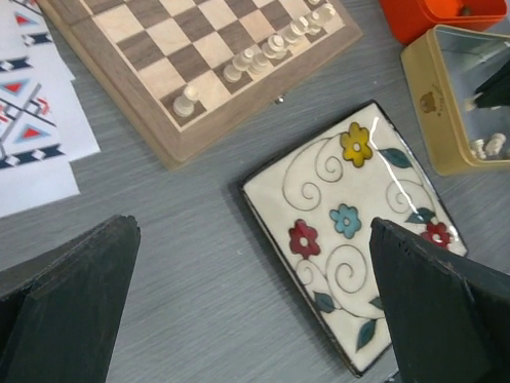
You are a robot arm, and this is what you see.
Which half, bottom or top, does the board located at x=156, y=5 occupy after the frame is given a three-quarter turn anticlockwise?
(A) top (B) bottom
(A)
If this photo were flipped top to bottom, which half would the part of the board located at x=156, y=5 appear in, right or left?
(A) right (B) left
(B)
